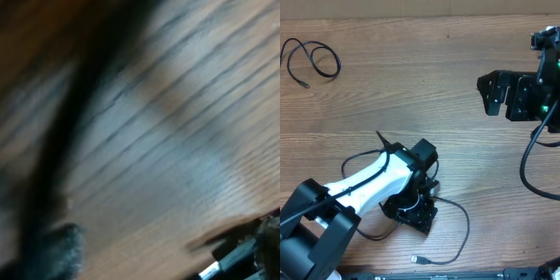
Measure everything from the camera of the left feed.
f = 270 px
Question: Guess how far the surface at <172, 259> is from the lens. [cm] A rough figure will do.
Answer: The depth is 16 cm.

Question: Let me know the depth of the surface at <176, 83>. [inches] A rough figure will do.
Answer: The surface at <176, 83> sits about 3 in away.

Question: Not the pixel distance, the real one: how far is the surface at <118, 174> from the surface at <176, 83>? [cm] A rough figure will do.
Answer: Best guess: 4 cm.

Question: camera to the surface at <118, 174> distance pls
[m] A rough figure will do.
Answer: Approximately 0.10 m.

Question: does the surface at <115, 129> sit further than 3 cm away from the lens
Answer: Yes

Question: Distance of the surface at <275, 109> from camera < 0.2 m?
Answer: Yes

